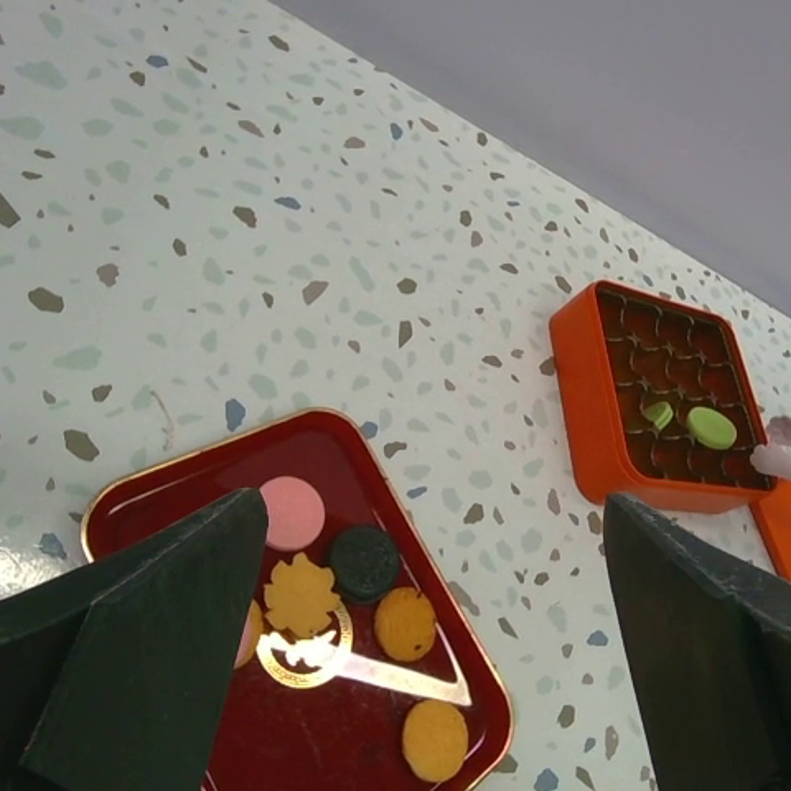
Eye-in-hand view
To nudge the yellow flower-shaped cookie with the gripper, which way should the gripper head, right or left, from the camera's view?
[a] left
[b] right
[a]
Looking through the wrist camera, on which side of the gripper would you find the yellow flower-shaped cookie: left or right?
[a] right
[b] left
[b]
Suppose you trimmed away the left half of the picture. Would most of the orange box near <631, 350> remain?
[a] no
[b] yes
[b]
